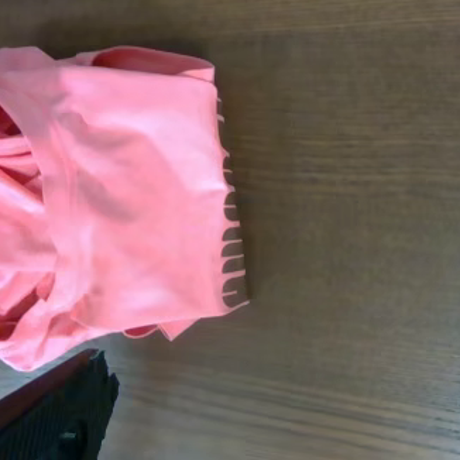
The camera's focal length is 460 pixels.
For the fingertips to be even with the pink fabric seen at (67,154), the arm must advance 18 centimetres.
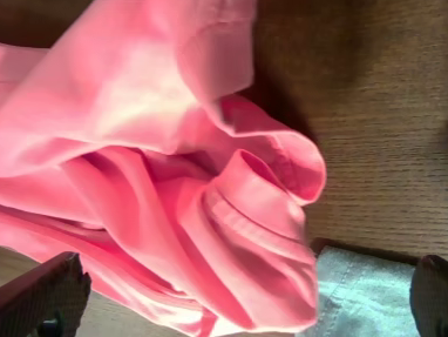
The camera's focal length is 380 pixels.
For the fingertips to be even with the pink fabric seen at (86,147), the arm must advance 6 centimetres.
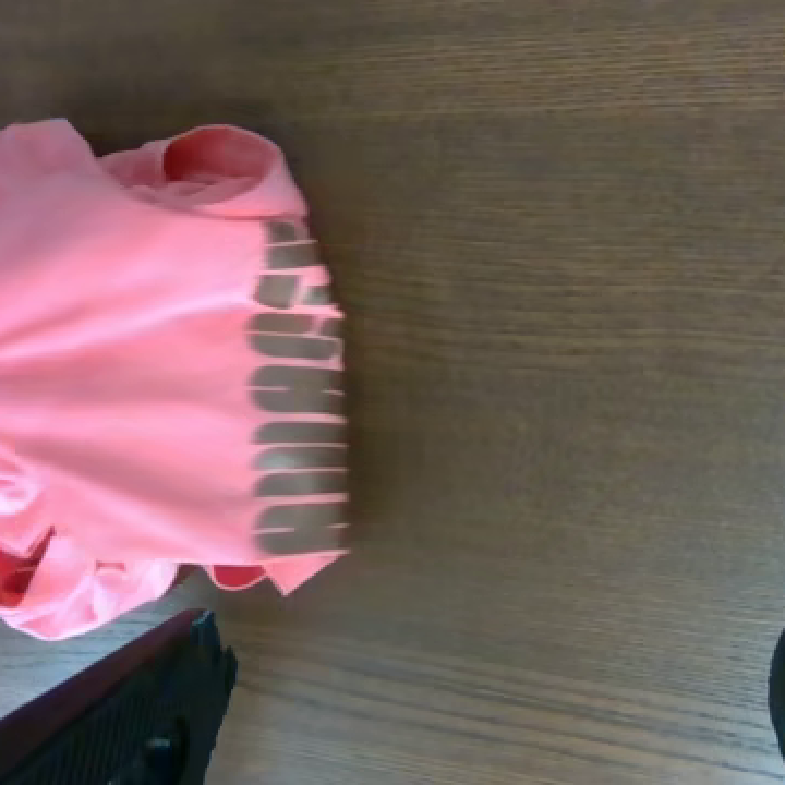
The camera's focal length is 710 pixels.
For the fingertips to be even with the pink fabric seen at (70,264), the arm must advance 17 centimetres.
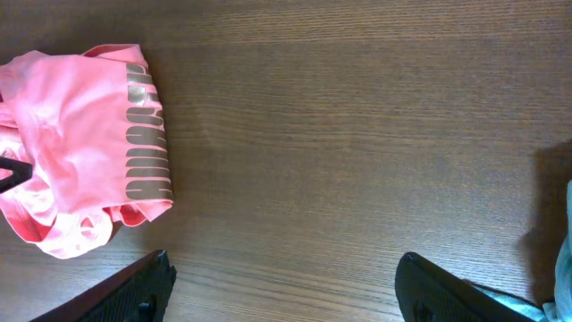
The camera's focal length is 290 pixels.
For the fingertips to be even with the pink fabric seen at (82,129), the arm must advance 20 centimetres.
